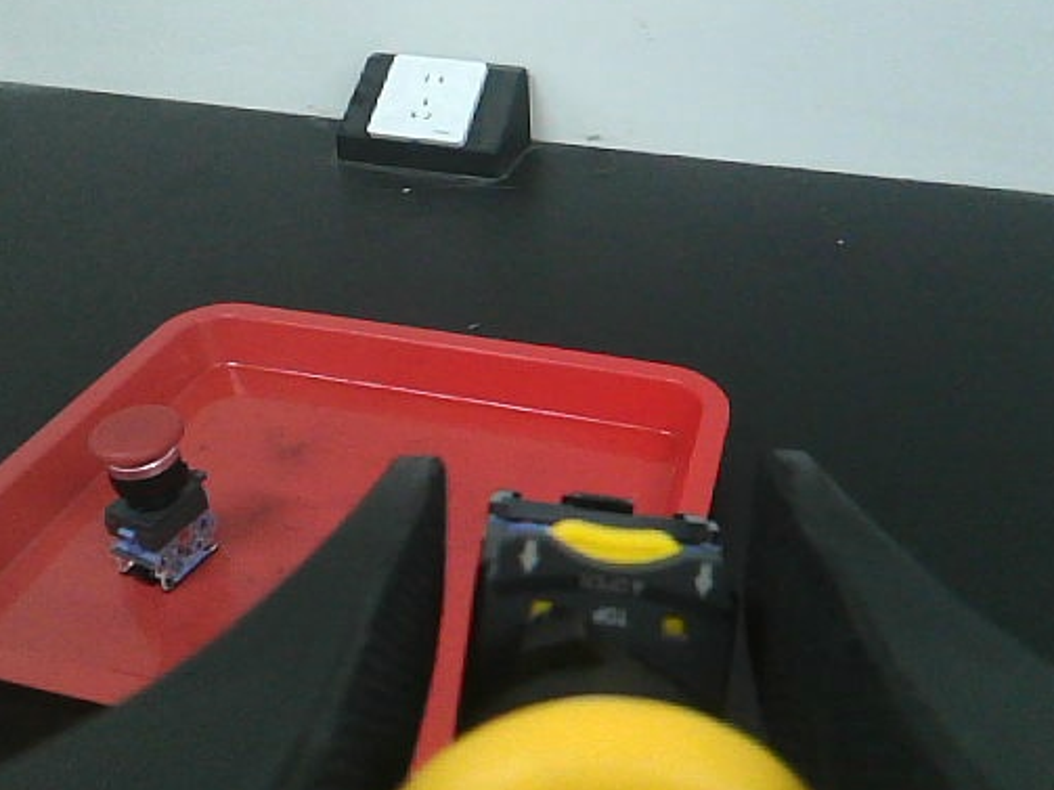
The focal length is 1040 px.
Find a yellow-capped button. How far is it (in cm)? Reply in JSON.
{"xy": [621, 545], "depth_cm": 11.1}
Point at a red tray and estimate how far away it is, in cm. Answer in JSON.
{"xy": [298, 405], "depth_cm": 58.9}
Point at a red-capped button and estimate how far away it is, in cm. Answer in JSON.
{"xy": [130, 436], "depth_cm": 44.4}
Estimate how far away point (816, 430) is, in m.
0.578
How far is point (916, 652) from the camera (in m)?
0.078
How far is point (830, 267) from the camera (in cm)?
74.1
